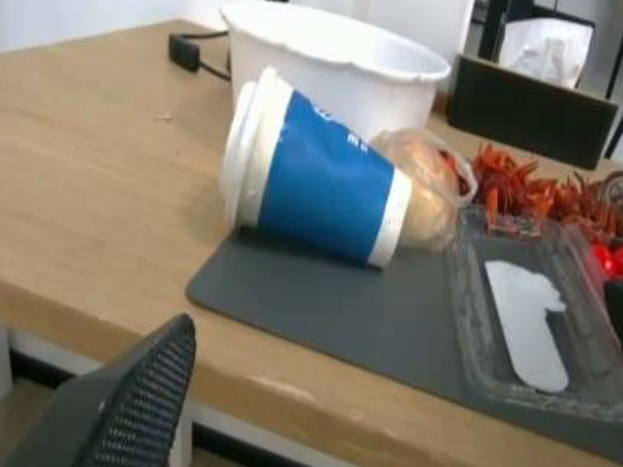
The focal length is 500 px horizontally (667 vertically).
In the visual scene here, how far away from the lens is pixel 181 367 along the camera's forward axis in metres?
0.11

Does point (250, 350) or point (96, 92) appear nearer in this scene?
point (250, 350)

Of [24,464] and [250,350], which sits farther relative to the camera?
[250,350]

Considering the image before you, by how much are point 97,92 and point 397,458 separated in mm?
435

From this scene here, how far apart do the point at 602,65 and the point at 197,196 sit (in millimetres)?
2632

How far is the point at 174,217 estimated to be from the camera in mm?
358

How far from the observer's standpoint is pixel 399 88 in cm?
40.5

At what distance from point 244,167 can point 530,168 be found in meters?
0.33

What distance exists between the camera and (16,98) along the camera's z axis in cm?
47.3

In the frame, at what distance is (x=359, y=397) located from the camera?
0.814 ft

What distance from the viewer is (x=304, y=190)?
32.0 cm

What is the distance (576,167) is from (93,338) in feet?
2.16

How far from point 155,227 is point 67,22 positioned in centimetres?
75.3

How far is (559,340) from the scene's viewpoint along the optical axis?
0.31 metres

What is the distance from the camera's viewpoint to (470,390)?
263 mm

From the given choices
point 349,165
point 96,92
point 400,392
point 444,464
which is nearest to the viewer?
point 444,464

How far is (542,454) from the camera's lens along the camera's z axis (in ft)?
0.77

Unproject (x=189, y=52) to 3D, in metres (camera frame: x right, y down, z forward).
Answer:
(-0.151, -0.170, 0.651)

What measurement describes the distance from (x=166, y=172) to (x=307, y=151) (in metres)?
0.15

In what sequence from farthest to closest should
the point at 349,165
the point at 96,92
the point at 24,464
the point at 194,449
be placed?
1. the point at 194,449
2. the point at 96,92
3. the point at 349,165
4. the point at 24,464

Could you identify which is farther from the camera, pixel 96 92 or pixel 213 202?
pixel 96 92

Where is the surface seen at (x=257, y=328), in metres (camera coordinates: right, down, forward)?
(-0.029, 0.040, 0.277)

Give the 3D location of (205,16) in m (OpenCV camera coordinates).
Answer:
(-0.180, -0.278, 0.888)
